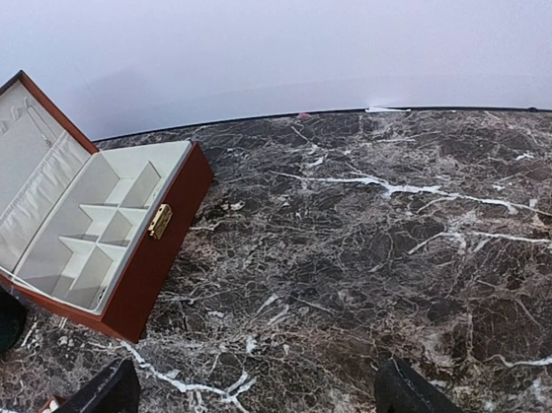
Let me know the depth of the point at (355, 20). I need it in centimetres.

It's 37.6 cm away.

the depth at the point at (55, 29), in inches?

About 17.5 in from the camera.

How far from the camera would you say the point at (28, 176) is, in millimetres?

Roughly 357 mm from the viewpoint.

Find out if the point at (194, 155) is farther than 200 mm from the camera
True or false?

True

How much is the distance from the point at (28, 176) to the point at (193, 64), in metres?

Around 0.290 m.

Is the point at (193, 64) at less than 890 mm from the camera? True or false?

True

